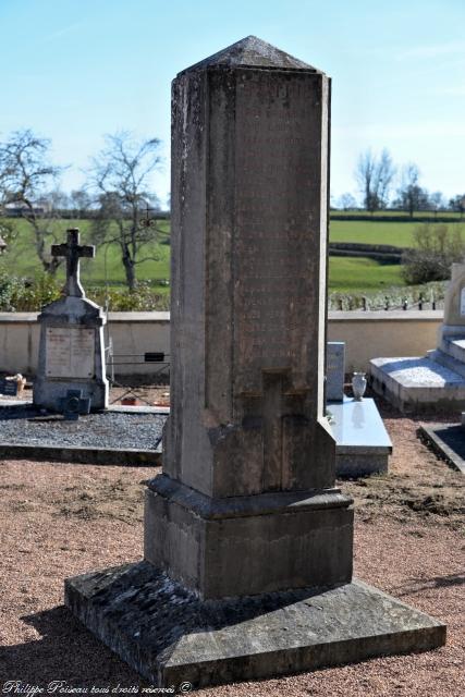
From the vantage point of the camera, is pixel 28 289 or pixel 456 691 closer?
pixel 456 691

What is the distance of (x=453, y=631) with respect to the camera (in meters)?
5.74

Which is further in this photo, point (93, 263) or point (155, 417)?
point (93, 263)

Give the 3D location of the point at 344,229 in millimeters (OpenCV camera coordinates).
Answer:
(6454, -6861, 59656)

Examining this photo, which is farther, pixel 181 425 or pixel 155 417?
pixel 155 417

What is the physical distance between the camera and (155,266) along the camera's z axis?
4703cm

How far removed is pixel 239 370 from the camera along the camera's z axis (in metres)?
5.43

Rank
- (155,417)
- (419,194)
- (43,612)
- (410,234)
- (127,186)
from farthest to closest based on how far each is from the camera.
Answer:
(419,194), (410,234), (127,186), (155,417), (43,612)

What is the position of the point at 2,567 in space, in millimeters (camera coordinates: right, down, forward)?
(-1520, 1452, 6859)

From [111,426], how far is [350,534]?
733 centimetres

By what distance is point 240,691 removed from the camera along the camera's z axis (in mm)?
4898

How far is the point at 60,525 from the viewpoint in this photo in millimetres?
8086

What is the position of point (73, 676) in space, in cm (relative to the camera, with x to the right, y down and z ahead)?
(-79, 163, 514)

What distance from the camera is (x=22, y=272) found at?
37.3 metres

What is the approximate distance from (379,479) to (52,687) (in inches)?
223

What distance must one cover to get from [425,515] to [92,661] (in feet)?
13.3

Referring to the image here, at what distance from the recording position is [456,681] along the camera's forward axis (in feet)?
16.6

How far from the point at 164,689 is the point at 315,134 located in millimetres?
2903

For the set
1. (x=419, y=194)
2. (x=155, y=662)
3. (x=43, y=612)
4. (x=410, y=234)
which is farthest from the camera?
(x=419, y=194)

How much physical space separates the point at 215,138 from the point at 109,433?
7348 millimetres

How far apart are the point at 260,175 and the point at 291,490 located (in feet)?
5.57

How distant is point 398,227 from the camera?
2427 inches

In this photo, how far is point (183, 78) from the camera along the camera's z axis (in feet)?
18.3
